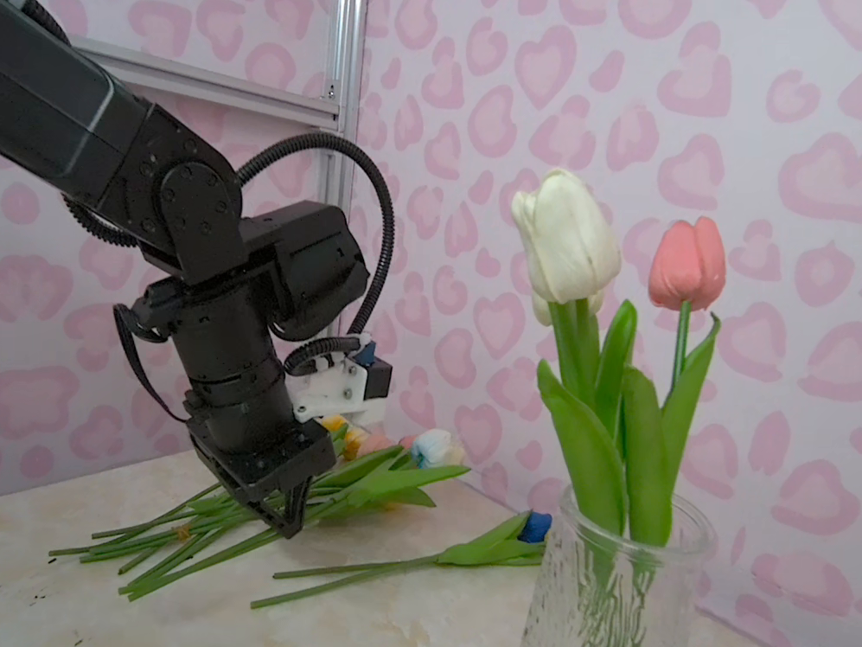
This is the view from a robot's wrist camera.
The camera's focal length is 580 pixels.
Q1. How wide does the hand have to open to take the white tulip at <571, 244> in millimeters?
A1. 31 millimetres

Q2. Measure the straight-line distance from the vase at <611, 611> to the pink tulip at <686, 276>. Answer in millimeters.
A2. 153 millimetres

